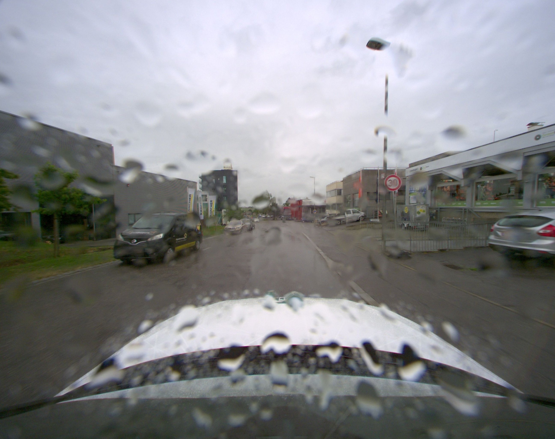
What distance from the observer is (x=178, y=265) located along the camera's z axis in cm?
674

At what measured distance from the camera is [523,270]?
17.8 ft

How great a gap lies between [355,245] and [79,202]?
11.9m

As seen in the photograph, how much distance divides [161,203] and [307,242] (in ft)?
79.2

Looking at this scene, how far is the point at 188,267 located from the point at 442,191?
73.2 feet

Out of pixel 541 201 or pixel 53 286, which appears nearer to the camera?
pixel 53 286

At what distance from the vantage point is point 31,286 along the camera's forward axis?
4743mm

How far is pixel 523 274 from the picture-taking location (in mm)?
5212

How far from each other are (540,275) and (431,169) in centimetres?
1705

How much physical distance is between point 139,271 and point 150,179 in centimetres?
2429

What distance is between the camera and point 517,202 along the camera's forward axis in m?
12.6

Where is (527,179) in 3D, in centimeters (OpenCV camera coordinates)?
(1404, -218, 1185)

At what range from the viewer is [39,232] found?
1587 centimetres

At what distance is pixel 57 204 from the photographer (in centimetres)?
771

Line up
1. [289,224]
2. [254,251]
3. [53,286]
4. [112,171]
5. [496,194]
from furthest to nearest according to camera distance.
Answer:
[289,224] > [112,171] > [496,194] > [254,251] > [53,286]

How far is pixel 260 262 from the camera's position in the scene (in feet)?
23.6

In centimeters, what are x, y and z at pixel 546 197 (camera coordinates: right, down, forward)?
(1516, -119, 1187)

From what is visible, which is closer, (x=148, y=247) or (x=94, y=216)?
(x=148, y=247)

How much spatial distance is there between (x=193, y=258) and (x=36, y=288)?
4.03 metres

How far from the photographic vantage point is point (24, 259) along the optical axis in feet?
34.9

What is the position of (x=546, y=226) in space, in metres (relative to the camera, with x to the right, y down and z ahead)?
(7.09, 0.22, 5.54)

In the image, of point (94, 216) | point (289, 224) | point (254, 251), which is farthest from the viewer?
point (289, 224)

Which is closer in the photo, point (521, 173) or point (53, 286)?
point (53, 286)
